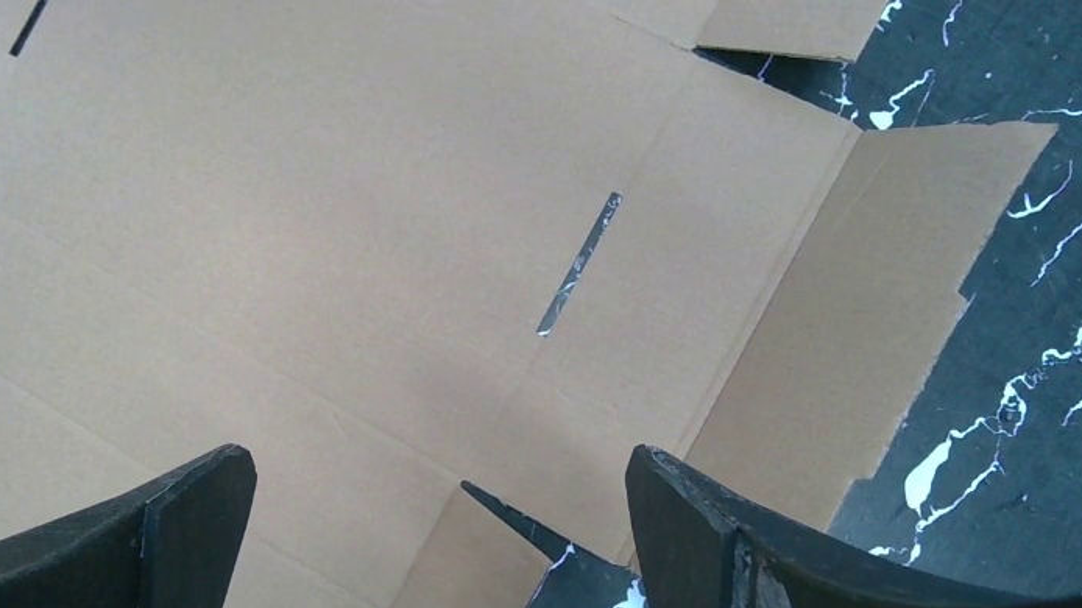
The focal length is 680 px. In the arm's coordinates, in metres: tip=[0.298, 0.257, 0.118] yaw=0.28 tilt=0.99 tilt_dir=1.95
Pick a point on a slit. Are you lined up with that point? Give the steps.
Slit: pixel (613, 201)
Going straight down, the gripper lands at: (486, 460)
Offset right in the image ≈ 0.048 m
Offset up in the image ≈ 0.094 m
Image right, in the arm's axes = (cos(yaw), sin(yaw)) = (cos(0.28), sin(0.28)) = (0.961, 0.276)
Image up, in the arm's axes = (-sin(yaw), cos(yaw)) = (-0.276, 0.961)
Move = offset right * image right + offset up * image up = 0.048 * (0.961, 0.276) + 0.094 * (-0.276, 0.961) = (0.020, 0.104) m
Target = tip + move = (0.298, 0.257) + (0.020, 0.104) = (0.318, 0.361) m
Distance to move = sqrt(0.020^2 + 0.104^2) = 0.106 m
Lined up (within 0.02 m)? 0.106 >= 0.02, so no
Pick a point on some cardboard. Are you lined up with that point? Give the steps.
Cardboard: pixel (247, 237)
Going straight down, the gripper lands at: (486, 460)
Offset right in the image ≈ -0.093 m
Offset up in the image ≈ 0.088 m
Image right, in the arm's axes = (cos(yaw), sin(yaw)) = (cos(0.28), sin(0.28)) = (0.961, 0.276)
Image up, in the arm's axes = (-sin(yaw), cos(yaw)) = (-0.276, 0.961)
Move = offset right * image right + offset up * image up = -0.093 * (0.961, 0.276) + 0.088 * (-0.276, 0.961) = (-0.114, 0.059) m
Target = tip + move = (0.298, 0.257) + (-0.114, 0.059) = (0.184, 0.316) m
Distance to move = sqrt((-0.114)^2 + 0.059^2) = 0.128 m
Lined up (within 0.02 m)? 0.128 >= 0.02, so no
